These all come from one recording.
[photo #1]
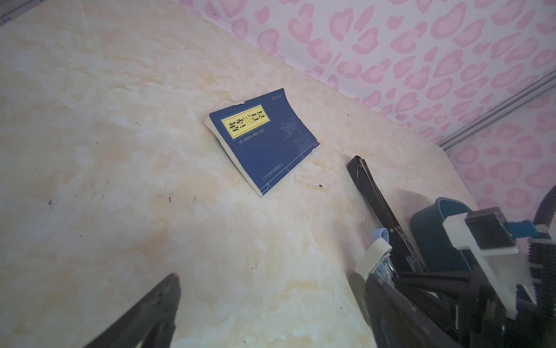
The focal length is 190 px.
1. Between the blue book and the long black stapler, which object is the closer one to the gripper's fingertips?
the blue book
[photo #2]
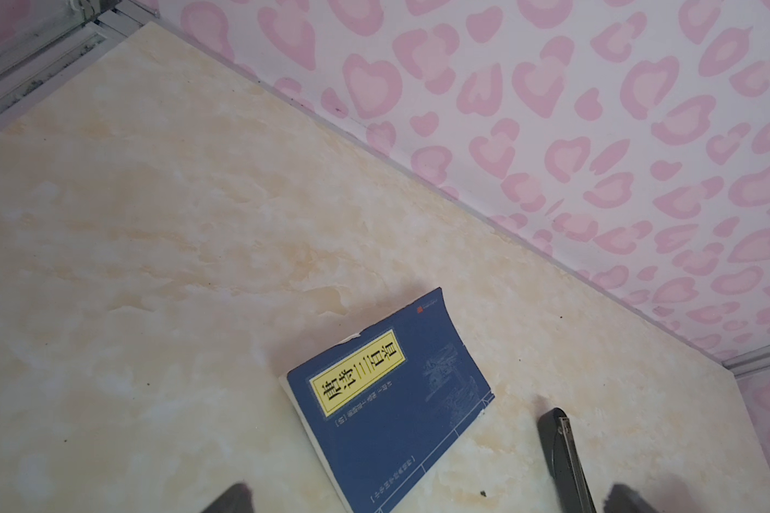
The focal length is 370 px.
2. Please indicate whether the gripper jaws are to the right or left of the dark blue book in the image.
right
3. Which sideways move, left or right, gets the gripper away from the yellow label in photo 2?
right
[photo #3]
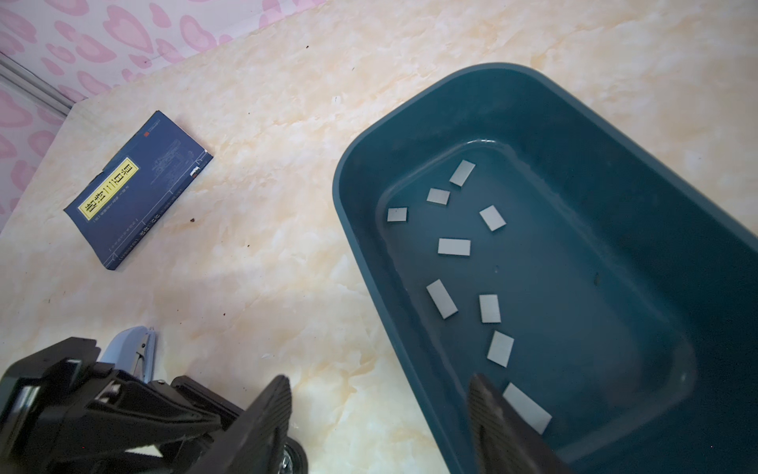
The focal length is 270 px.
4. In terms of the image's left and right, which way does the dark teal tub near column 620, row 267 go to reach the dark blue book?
left
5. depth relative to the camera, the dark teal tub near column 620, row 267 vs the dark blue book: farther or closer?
closer
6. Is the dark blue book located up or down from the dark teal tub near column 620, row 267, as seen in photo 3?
up
